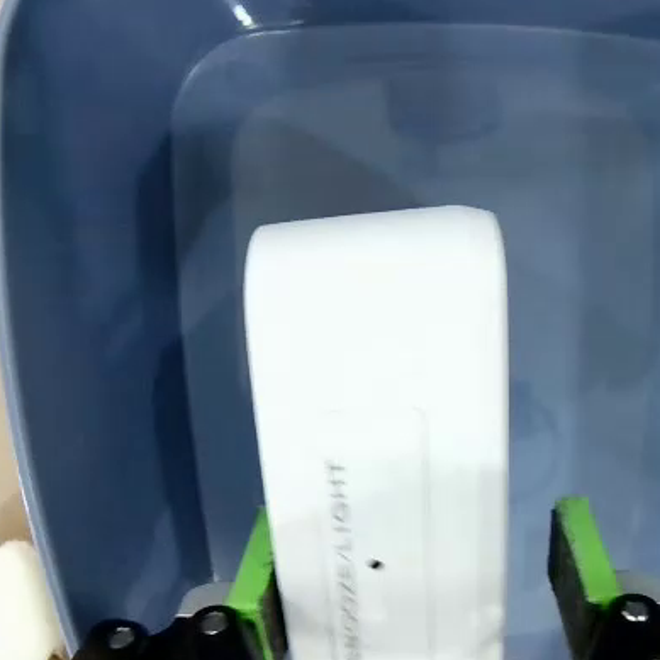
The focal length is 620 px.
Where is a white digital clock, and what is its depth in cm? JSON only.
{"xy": [377, 455], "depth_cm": 11.0}
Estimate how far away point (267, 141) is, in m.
0.17
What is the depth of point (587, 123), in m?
0.17
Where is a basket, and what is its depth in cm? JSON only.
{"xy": [78, 284], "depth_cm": 11.7}
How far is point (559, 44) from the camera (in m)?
0.16
